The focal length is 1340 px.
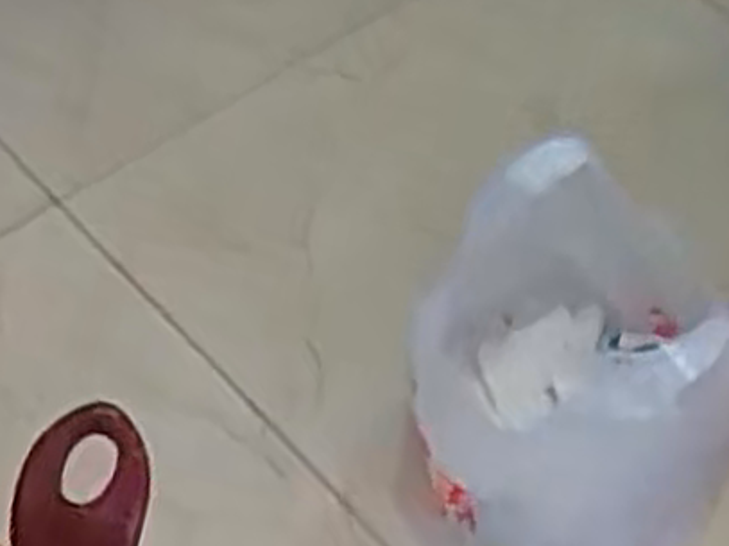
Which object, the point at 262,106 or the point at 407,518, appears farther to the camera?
the point at 262,106

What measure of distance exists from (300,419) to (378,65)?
1.705ft

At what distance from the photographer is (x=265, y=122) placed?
167.2 centimetres

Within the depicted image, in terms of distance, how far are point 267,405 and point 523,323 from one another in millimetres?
261

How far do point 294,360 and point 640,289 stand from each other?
1.131 feet

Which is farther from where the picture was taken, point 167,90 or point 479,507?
point 167,90

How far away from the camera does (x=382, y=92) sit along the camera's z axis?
1.623 meters

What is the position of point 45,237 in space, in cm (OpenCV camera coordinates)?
(-34.2, -3.8, 144.5)

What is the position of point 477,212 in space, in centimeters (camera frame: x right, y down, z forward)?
(9.4, -5.1, 111.4)

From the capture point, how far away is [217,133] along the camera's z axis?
1.677 metres

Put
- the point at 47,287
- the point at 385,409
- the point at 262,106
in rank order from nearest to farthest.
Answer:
the point at 385,409 → the point at 47,287 → the point at 262,106

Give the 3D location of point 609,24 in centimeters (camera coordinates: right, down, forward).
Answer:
(32.9, -33.4, 179.7)

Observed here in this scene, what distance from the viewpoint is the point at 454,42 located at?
68.94 inches

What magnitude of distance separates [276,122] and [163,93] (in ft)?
0.546

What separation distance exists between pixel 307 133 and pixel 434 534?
2.012ft

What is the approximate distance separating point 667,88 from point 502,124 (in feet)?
0.745

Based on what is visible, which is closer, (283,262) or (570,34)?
(283,262)

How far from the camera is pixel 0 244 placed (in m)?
1.438

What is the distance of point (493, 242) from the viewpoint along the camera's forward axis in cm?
113.0

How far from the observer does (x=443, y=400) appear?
3.672 ft

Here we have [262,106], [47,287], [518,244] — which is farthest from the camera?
[262,106]

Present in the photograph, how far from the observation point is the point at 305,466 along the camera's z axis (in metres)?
1.269

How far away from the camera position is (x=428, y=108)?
166.1 cm
